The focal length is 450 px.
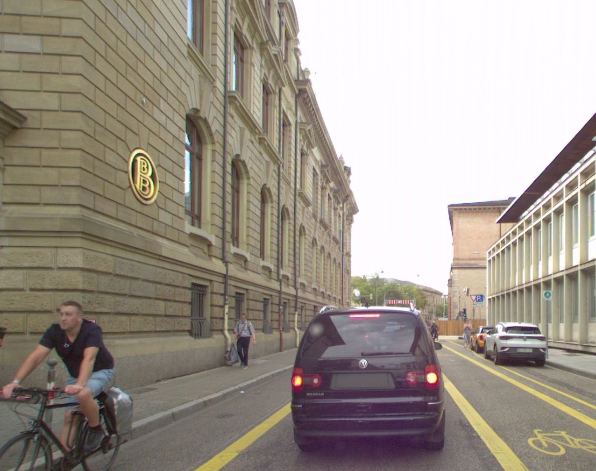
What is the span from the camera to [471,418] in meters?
6.35

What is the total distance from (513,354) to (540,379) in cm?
377

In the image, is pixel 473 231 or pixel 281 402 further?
pixel 473 231

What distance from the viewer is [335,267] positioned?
43.6 metres

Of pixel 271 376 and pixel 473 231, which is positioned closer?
pixel 271 376

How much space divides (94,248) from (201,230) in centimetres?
589

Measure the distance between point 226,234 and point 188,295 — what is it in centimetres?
370

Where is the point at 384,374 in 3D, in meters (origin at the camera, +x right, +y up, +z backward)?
(0.91, -1.44, -4.59)

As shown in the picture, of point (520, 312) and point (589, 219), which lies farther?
point (520, 312)

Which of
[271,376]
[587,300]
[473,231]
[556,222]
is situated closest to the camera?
[271,376]

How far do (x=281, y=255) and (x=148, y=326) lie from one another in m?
14.8

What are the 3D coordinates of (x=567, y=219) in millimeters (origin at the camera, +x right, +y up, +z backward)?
(13685, 1001, -21454)

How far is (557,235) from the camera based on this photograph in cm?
2316

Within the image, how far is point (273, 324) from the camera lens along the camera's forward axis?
21673mm

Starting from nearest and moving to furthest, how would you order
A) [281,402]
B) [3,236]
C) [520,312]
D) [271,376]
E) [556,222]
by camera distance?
[281,402], [3,236], [271,376], [556,222], [520,312]

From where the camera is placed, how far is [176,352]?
12.2m

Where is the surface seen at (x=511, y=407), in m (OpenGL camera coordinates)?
(3.78, -2.97, -7.19)

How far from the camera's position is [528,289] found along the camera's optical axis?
92.8 feet

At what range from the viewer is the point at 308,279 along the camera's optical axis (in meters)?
30.8

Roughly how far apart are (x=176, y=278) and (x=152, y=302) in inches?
55.5

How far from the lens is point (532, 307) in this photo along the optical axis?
26.3 meters

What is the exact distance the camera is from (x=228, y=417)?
777 cm

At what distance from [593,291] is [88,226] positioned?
64.6 feet
